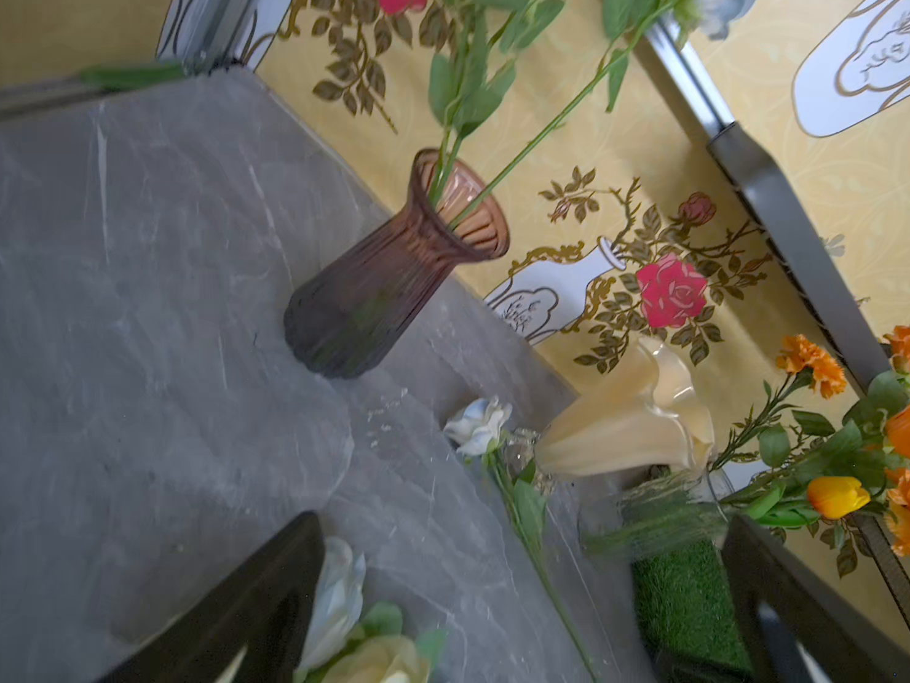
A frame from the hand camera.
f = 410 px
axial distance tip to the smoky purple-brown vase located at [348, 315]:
9.8 inches
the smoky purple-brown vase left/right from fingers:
left: 5.7 inches
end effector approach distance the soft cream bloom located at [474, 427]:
11.1 inches
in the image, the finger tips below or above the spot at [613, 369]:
below
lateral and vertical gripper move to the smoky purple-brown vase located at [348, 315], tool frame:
left: 5.7 inches; down: 3.2 inches
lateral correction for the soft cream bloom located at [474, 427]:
left
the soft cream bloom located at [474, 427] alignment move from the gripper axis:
left: 1.8 inches; down: 9.1 inches
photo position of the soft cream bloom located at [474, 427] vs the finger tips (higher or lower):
higher
